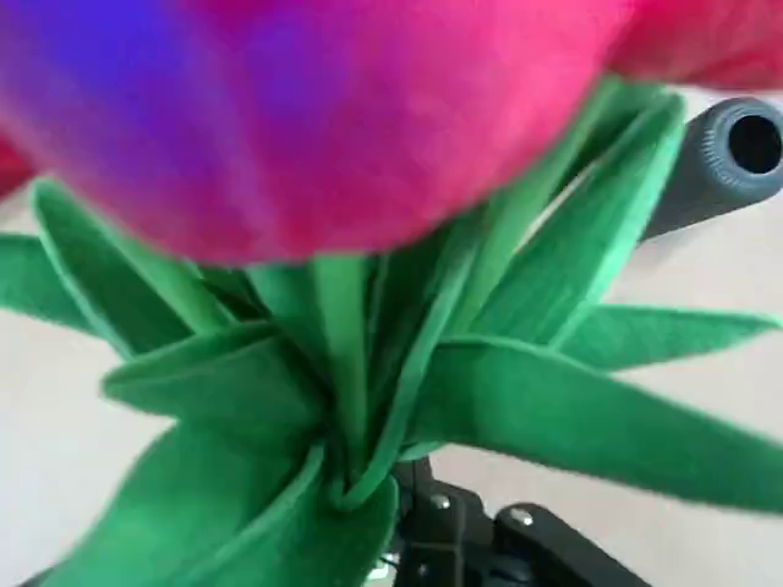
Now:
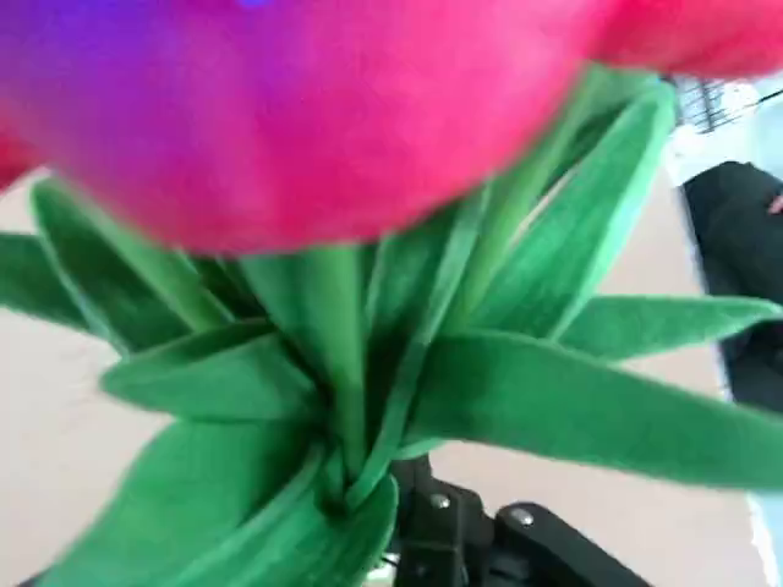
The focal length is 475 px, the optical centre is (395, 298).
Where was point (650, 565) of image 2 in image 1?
out of view
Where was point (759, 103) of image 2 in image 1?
out of view
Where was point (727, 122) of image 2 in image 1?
out of view
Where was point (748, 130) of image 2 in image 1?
out of view
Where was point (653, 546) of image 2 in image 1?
out of view
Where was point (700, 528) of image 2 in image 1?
out of view
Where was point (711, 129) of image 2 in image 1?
out of view
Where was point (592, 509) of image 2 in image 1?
out of view
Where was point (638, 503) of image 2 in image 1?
out of view
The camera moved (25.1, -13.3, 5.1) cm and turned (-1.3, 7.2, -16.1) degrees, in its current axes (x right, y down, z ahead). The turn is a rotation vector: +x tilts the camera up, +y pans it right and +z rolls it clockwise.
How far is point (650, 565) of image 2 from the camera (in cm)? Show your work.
Same point in image 1: out of view, so can't triangulate
Estimated depth ≈ 64.5 cm
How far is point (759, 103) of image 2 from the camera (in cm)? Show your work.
Same point in image 1: out of view, so can't triangulate
Estimated depth ≈ 152.2 cm
